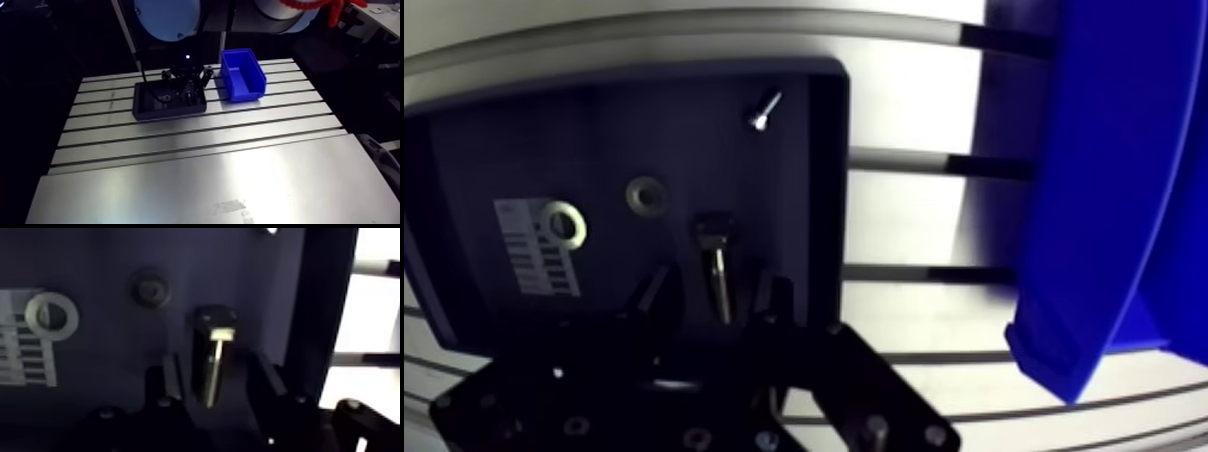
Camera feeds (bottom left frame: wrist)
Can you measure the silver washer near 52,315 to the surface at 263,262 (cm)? 9.1cm
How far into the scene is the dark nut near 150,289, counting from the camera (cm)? 16.9cm
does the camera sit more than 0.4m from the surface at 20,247 no
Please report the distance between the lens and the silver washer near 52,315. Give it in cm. 17.0cm
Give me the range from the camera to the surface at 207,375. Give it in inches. 7.1in
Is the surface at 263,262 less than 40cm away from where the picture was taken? yes
